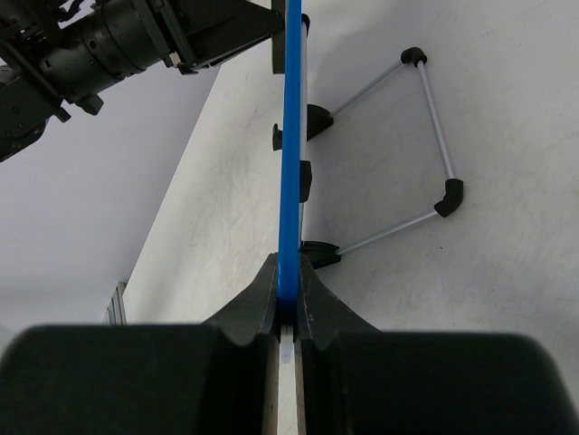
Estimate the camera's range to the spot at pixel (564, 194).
The camera is 18.3 cm from the spot at pixel (564, 194).
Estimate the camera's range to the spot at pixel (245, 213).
The camera is 45.1 cm from the spot at pixel (245, 213).
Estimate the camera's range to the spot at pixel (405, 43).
The camera is 31.0 cm from the spot at pixel (405, 43).
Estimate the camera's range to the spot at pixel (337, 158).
The camera is 33.8 cm from the spot at pixel (337, 158).
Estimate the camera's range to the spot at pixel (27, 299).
The camera is 75.9 cm from the spot at pixel (27, 299).
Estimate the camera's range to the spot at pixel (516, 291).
The camera is 18.7 cm from the spot at pixel (516, 291).
